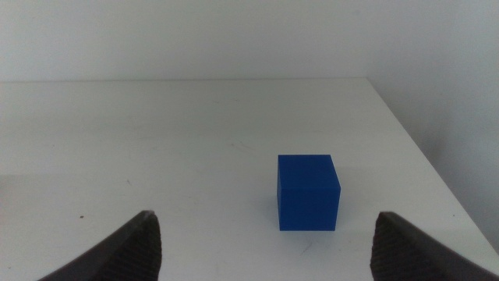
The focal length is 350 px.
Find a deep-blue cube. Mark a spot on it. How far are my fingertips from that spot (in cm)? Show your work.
Where the fingertips would meet: pixel (266, 237), depth ≈ 11.9 cm
Deep-blue cube: pixel (309, 188), depth ≈ 29.4 cm
Ahead = object depth - fingertip depth = 29.4 - 11.9 = 17.5 cm
Right of the fingertips ≈ 4.7 cm
Down from the fingertips ≈ 0.6 cm
Total distance = sqrt(ahead^2 + right^2 + down^2) = sqrt(17.5^2 + 4.7^2 + 0.6^2) = 18.1 cm
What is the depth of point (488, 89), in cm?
50.4
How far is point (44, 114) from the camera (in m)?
0.533
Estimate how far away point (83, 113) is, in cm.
53.4
